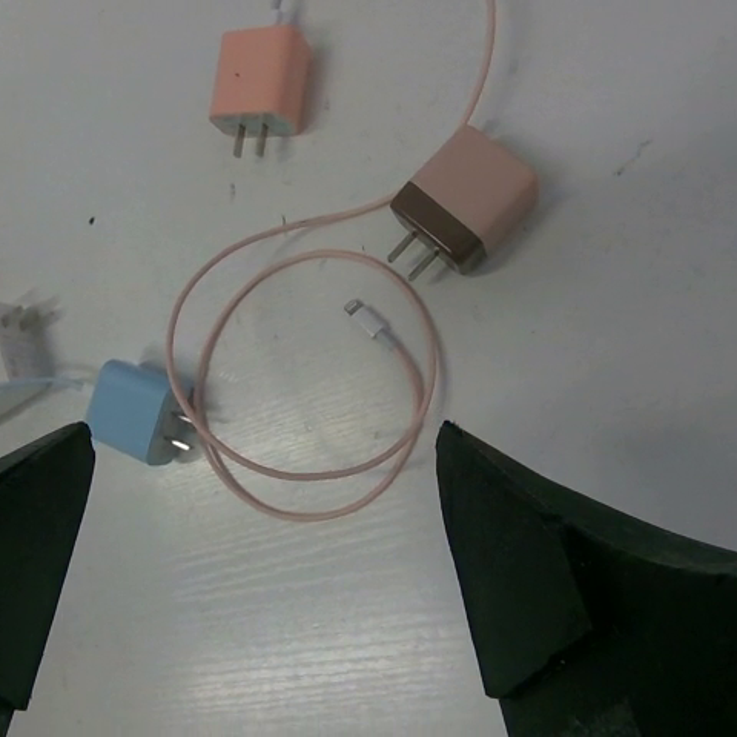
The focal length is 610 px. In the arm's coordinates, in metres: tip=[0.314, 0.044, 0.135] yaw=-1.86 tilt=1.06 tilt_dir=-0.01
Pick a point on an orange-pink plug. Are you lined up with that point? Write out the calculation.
Orange-pink plug: pixel (264, 62)
Going straight down, the gripper lands at: (401, 440)
Gap right in the picture: about -0.052 m
Gap up in the picture: about 0.174 m
Picture right, in the arm's axes = (cos(yaw), sin(yaw)) = (cos(-1.86), sin(-1.86)) = (-0.285, -0.958)
Picture up, in the arm's axes = (-sin(yaw), cos(yaw)) = (0.958, -0.285)
Move = gap right * picture right + gap up * picture up = -0.052 * (-0.285, -0.958) + 0.174 * (0.958, -0.285) = (0.182, 0.000) m
New position = tip + move = (0.314, 0.044) + (0.182, 0.000) = (0.496, 0.044) m
Length of the move = sqrt(0.182^2 + 0.000^2) = 0.182 m
Lined up (within 0.02 m)? 0.182 >= 0.02, so no
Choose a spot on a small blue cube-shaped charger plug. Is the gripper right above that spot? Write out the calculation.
Small blue cube-shaped charger plug: pixel (135, 413)
Going straight down, the gripper lands at: (401, 440)
Gap right in the picture: about -0.120 m
Gap up in the picture: about 0.012 m
Picture right, in the arm's axes = (cos(yaw), sin(yaw)) = (cos(-1.86), sin(-1.86)) = (-0.285, -0.958)
Picture up, in the arm's axes = (-sin(yaw), cos(yaw)) = (0.958, -0.285)
Move = gap right * picture right + gap up * picture up = -0.120 * (-0.285, -0.958) + 0.012 * (0.958, -0.285) = (0.046, 0.112) m
New position = tip + move = (0.314, 0.044) + (0.046, 0.112) = (0.360, 0.156) m
Length of the move = sqrt(0.046^2 + 0.112^2) = 0.121 m
Lined up (within 0.02 m)? 0.121 >= 0.02, so no
